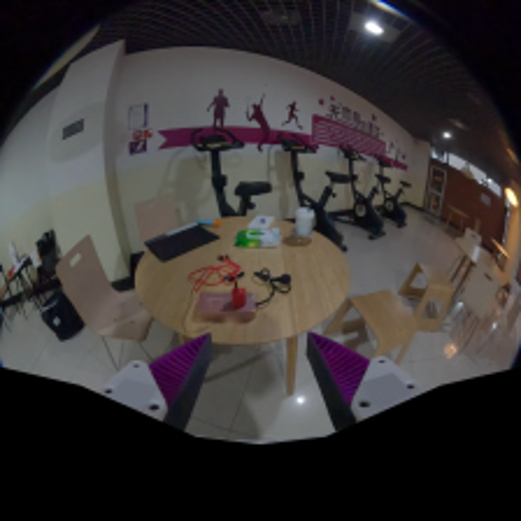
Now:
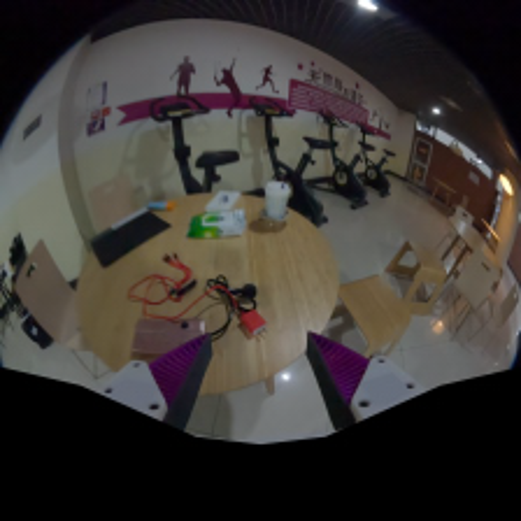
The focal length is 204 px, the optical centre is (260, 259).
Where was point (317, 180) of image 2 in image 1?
[338, 212]
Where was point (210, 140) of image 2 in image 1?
[242, 172]
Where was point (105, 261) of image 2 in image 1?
[164, 258]
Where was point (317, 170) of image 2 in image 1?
[338, 203]
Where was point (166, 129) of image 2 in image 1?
[203, 158]
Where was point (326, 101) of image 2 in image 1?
[346, 135]
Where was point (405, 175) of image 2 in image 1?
[422, 205]
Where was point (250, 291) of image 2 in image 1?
[286, 279]
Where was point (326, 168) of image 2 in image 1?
[347, 201]
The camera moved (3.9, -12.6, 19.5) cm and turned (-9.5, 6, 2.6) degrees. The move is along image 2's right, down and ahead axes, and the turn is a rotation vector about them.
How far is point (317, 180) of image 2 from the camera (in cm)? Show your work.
Match in image 1: (338, 212)
Lens distortion: too large to triangulate
Depth ≈ 348.8 cm
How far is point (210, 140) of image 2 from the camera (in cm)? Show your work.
Match in image 1: (242, 172)
Lens distortion: too large to triangulate
Depth ≈ 197.0 cm
